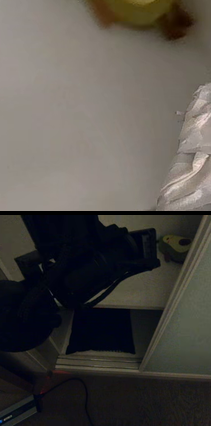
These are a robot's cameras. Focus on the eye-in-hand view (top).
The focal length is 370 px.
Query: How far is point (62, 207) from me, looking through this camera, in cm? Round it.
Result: Approx. 42 cm
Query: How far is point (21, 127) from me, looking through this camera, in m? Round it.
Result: Approx. 0.51 m
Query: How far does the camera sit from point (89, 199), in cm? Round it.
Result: Approx. 43 cm
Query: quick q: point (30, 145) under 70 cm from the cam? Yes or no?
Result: Yes
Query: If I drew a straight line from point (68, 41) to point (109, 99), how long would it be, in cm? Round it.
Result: Approx. 17 cm
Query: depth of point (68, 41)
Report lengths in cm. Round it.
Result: Approx. 69 cm
